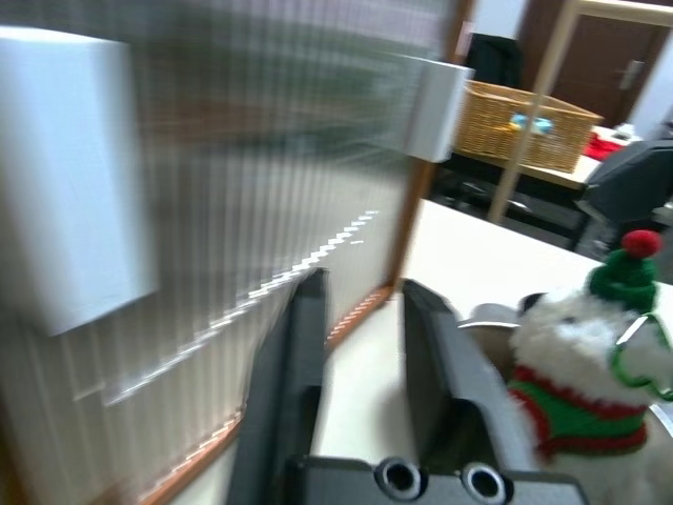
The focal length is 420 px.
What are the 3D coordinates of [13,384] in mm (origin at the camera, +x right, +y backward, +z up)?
(-79, -101, -32)

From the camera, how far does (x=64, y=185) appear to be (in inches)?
3.03

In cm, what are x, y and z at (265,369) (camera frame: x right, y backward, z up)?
(-1.3, -7.3, -2.1)

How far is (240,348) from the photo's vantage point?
193 millimetres

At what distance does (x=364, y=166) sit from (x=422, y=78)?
0.074m

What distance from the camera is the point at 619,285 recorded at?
222 millimetres

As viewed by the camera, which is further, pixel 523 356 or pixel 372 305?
pixel 372 305

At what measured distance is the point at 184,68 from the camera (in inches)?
4.40

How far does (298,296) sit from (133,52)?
7.1cm

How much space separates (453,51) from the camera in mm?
271

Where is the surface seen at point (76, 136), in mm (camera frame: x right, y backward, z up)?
(-49, -77, 22)

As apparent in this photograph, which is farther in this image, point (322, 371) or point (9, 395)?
point (9, 395)

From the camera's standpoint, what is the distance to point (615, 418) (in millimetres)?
215

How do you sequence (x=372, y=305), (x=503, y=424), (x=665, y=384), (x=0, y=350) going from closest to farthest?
1. (x=503, y=424)
2. (x=0, y=350)
3. (x=665, y=384)
4. (x=372, y=305)

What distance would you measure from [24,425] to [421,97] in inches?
9.79

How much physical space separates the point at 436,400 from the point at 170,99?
10.0 cm

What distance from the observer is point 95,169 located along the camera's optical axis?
8.2 centimetres

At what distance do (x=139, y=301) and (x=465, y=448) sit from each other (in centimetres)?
10.1

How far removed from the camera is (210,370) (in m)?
0.178

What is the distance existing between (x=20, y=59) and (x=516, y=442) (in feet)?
0.331

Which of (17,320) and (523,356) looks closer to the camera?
(17,320)

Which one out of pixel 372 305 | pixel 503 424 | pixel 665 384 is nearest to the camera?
pixel 503 424

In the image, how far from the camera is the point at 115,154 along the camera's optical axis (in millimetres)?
84
